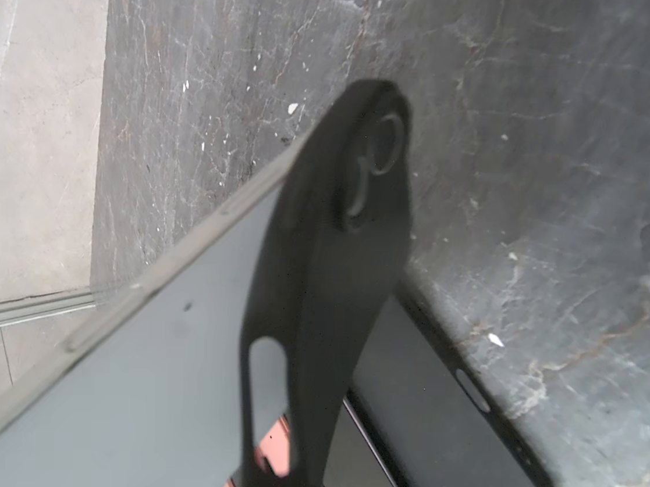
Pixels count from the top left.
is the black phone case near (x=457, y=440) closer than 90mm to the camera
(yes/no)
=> no
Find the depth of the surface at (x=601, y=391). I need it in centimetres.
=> Looks like 13.9cm.
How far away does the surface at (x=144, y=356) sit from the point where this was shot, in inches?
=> The surface at (x=144, y=356) sits about 3.0in away.
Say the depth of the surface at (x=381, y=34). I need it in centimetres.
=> 18.8cm.
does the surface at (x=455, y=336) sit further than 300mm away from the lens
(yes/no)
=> no
